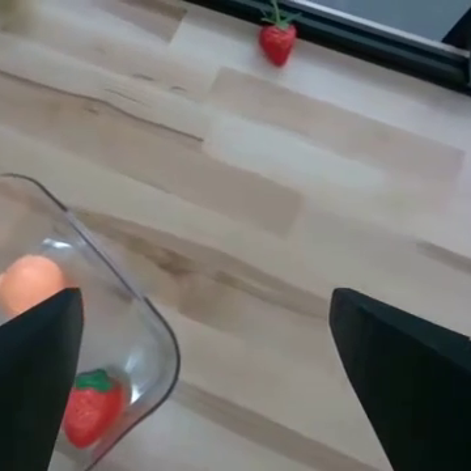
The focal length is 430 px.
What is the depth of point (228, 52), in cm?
39.2
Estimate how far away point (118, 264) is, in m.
0.350
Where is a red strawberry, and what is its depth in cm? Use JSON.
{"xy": [97, 394], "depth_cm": 29.0}
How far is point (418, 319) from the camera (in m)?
0.086
